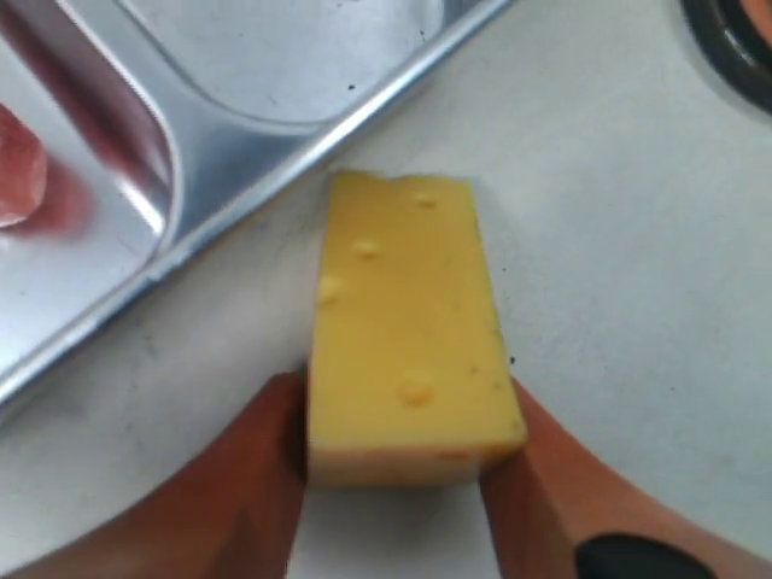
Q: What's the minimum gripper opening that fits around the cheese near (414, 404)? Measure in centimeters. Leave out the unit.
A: 3.2
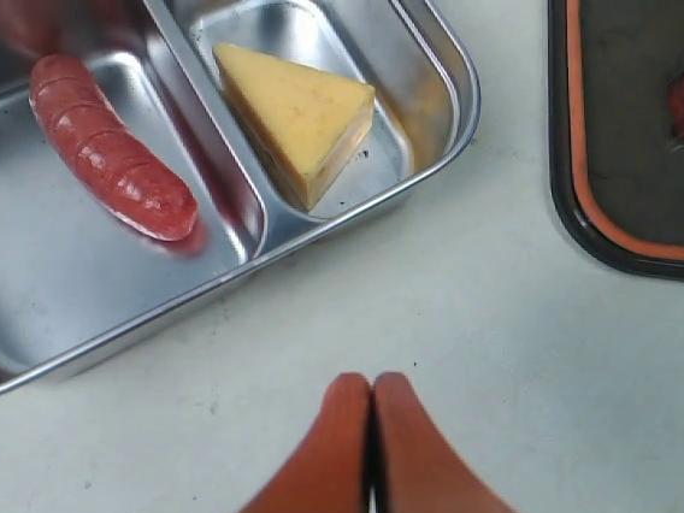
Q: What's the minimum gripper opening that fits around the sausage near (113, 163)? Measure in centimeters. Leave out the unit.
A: 2.6
